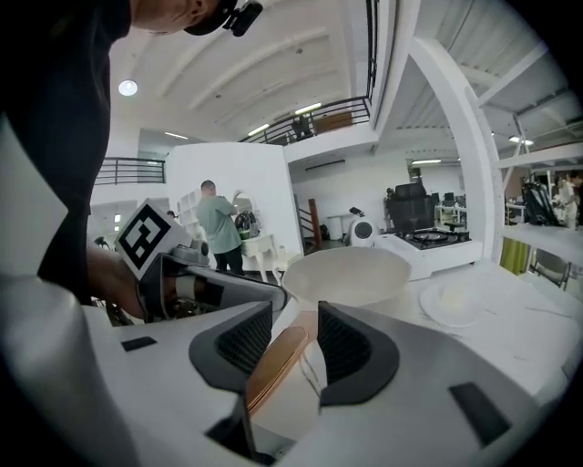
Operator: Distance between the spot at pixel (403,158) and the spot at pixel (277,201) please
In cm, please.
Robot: Around 417.1 cm
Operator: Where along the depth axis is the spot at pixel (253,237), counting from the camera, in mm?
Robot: Around 1930 mm
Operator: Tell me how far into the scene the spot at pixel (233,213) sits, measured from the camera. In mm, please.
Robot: Around 1639 mm
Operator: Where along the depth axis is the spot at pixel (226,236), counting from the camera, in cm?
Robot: Around 160.8 cm
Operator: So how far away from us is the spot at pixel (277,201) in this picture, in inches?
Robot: Around 79.8 in
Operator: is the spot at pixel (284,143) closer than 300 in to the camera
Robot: Yes
